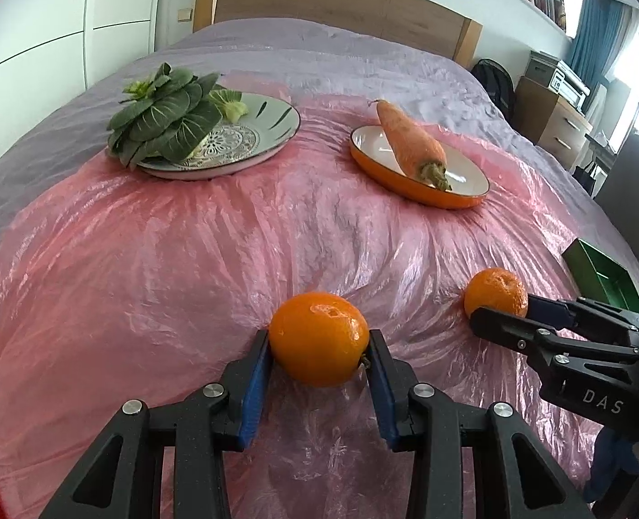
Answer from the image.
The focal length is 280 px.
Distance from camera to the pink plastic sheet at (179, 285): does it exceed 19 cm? No
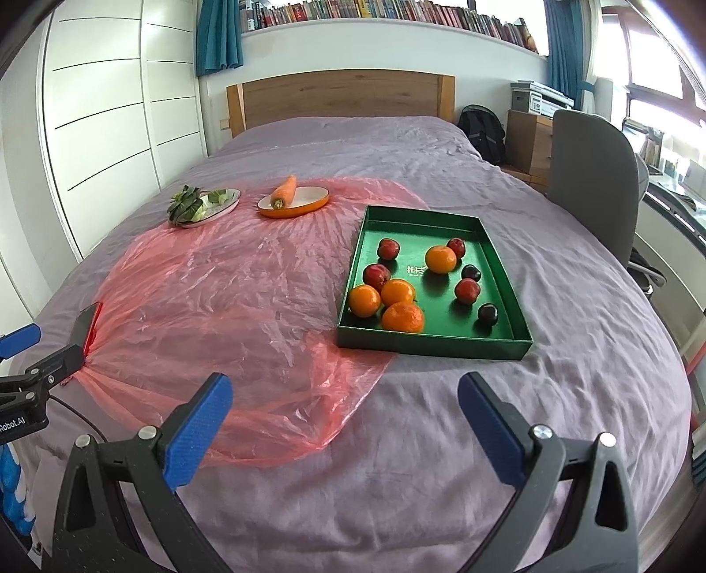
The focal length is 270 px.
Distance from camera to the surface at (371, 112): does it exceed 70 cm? Yes
